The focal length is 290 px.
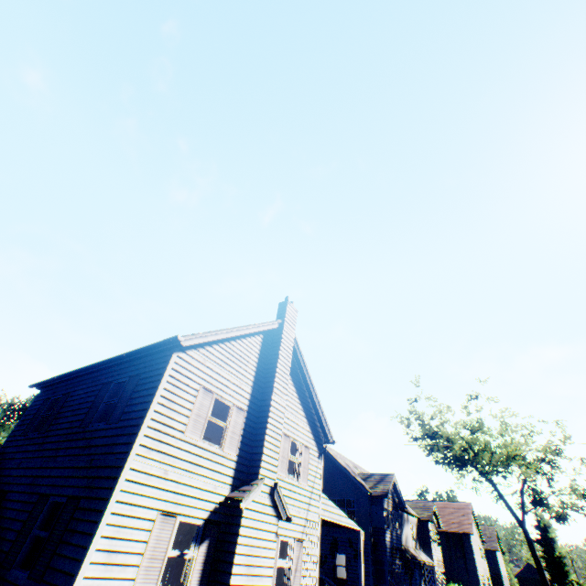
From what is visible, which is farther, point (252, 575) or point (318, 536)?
point (318, 536)

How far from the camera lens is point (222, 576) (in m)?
8.50

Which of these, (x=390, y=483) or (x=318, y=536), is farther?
(x=390, y=483)

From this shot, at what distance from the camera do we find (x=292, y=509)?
12172 mm

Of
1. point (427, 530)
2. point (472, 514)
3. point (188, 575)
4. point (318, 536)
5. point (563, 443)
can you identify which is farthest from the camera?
point (472, 514)

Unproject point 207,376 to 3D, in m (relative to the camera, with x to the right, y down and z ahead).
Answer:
(-3.05, 2.98, 10.44)

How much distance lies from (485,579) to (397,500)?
3000 cm

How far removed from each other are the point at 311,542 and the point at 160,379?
10.0m

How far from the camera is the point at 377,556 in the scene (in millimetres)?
23562

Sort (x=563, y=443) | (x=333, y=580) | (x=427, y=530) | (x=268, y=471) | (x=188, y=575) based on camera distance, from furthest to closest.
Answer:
(x=427, y=530), (x=563, y=443), (x=333, y=580), (x=268, y=471), (x=188, y=575)

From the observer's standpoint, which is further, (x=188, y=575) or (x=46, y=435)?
(x=46, y=435)

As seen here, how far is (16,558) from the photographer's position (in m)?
7.55

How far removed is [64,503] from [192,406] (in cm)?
384

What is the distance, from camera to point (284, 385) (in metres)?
13.2

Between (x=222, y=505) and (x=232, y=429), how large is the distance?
223 cm

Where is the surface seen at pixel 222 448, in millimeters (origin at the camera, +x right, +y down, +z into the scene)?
(-2437, 5330, 10062)

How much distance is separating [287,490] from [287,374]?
464cm

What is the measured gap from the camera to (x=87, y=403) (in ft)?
35.4

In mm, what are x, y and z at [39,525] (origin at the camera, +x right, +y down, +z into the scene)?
(-6933, 6356, 8023)

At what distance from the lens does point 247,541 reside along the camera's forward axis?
916 cm

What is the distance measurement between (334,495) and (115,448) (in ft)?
84.8

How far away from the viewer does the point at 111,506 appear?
6926 millimetres

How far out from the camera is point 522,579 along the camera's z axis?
5397 centimetres
